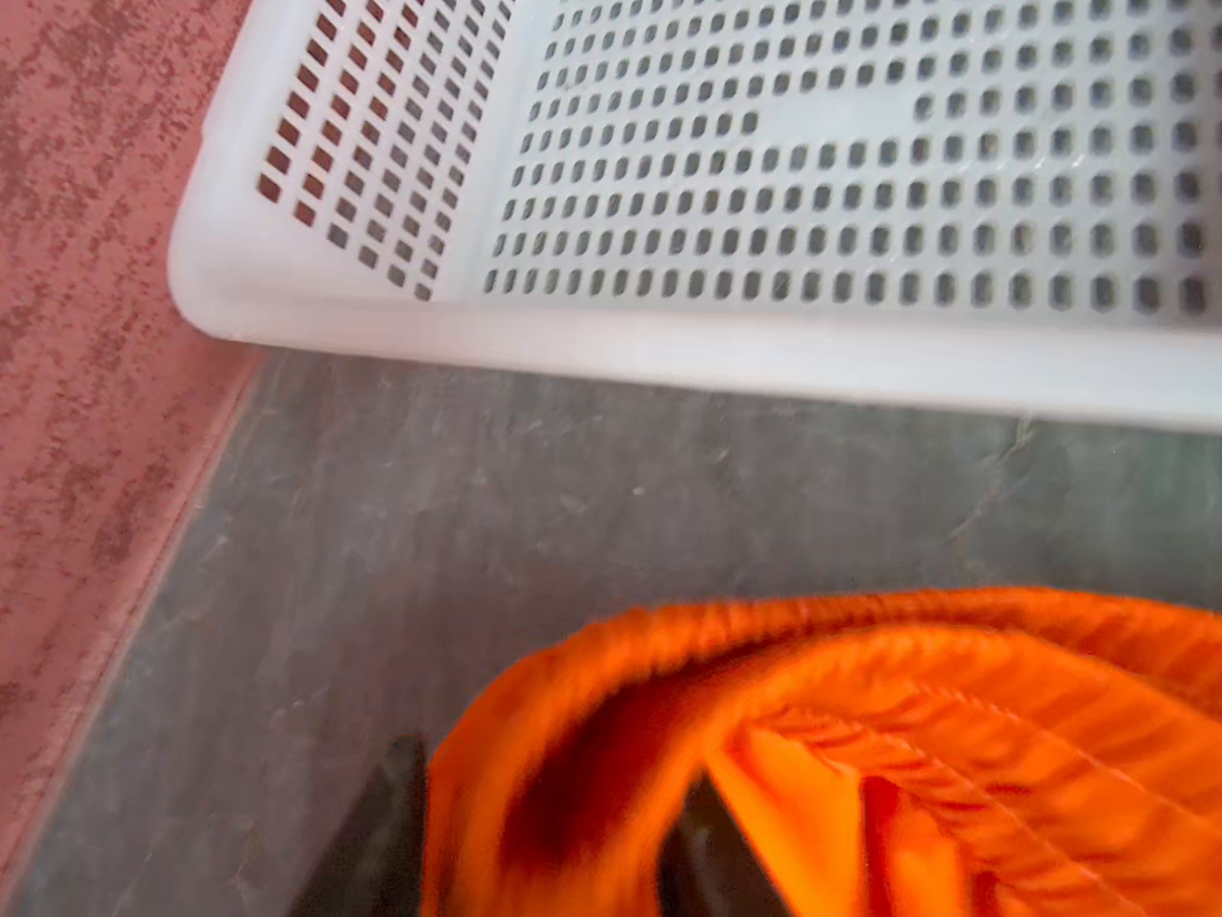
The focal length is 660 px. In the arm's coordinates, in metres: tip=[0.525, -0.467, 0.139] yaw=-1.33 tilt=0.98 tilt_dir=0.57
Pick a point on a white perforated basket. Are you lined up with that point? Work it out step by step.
White perforated basket: pixel (967, 107)
Spot straight below the gripper: (709, 747)
Error right in the picture ≈ 0.107 m
Error up in the picture ≈ 0.173 m
Picture right, in the arm's axes = (cos(yaw), sin(yaw)) = (cos(-1.33), sin(-1.33)) = (0.238, -0.971)
Picture up, in the arm's axes = (-sin(yaw), cos(yaw)) = (0.971, 0.238)
Move = error right × picture right + error up × picture up = 0.107 × (0.238, -0.971) + 0.173 × (0.971, 0.238) = (0.193, -0.063) m
Goal = tip + move = (0.525, -0.467) + (0.193, -0.063) = (0.718, -0.530) m
Distance to move = √(0.193² + (-0.063)²) = 0.203 m
Lined up (within 0.02 m)? 0.203 ≥ 0.02, so no
